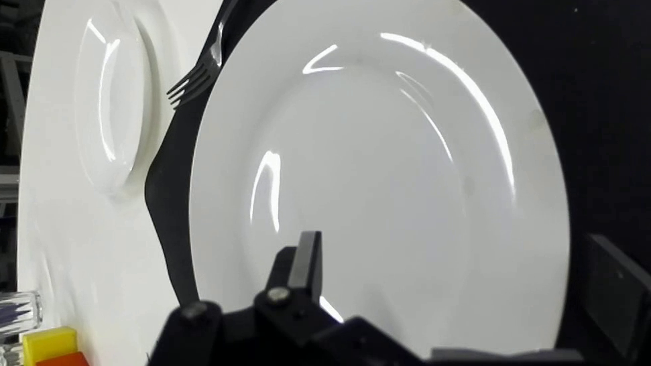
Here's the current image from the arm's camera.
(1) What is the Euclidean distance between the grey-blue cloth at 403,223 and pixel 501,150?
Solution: This photo doesn't show any grey-blue cloth.
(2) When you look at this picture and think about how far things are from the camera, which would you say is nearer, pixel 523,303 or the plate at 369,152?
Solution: Pixel 523,303
